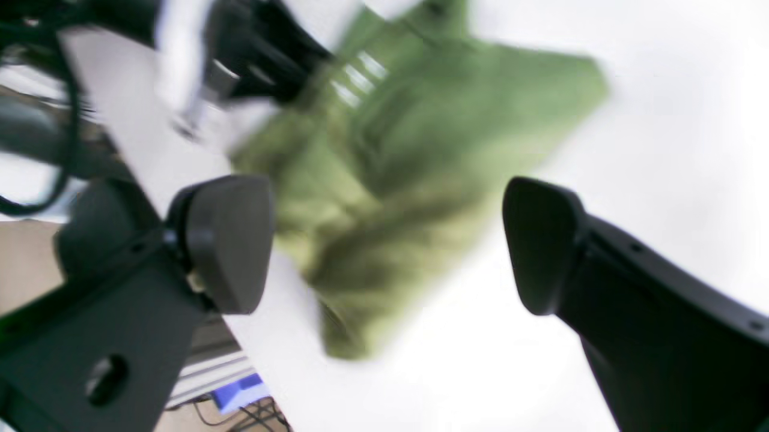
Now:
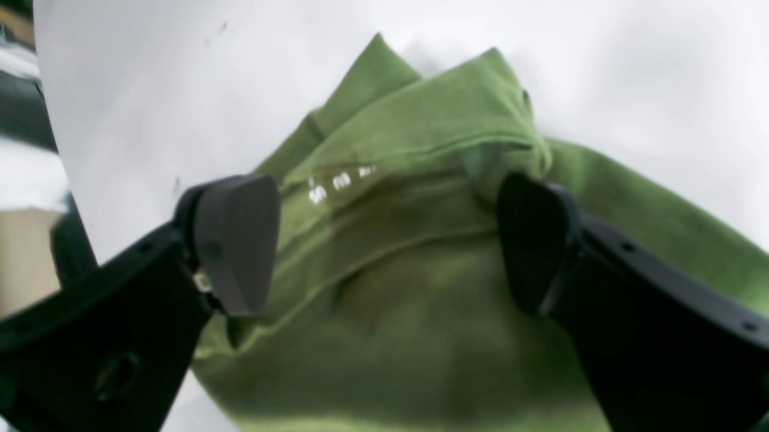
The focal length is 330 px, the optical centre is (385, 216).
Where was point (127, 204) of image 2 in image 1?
[173, 140]
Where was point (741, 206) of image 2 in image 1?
[599, 55]
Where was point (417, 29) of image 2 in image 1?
out of view
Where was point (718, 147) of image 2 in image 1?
[583, 24]
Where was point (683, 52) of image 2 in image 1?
out of view
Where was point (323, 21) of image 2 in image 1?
out of view
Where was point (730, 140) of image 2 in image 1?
[589, 19]
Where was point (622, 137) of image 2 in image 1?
[529, 27]
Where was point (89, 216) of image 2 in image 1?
[137, 157]
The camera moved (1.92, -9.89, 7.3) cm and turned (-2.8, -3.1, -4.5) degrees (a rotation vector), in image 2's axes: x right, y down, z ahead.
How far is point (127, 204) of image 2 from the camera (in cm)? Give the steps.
In image 1: (173, 140)
Lens distortion: small
Without the rotation = (173, 140) rotated by (2.8, 3.1, 4.5) degrees = (202, 110)
Parallax in y = 110 - 204 = -94 px
Pixels from centre = 110 - 216 = -106 px
Depth = (focal length * move down - pixels from centre * move ahead) / parallax = (330 * (-9.89) - (-106) * 7.3) / (-94) = (-3263.7 - (-773.8)) / (-94) = -2489.9 / (-94) = 26.5 cm
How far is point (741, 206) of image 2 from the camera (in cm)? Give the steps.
In image 1: (599, 55)
Lens distortion: small
Without the rotation = (599, 55) rotated by (2.8, 3.1, 4.5) degrees = (645, 47)
Parallax in y = 47 - 206 = -159 px
Pixels from centre = 47 - 216 = -169 px
Depth = (focal length * move down - pixels from centre * move ahead) / parallax = (330 * (-9.89) - (-169) * 7.3) / (-159) = (-3263.7 - (-1233.7)) / (-159) = -2030 / (-159) = 12.8 cm
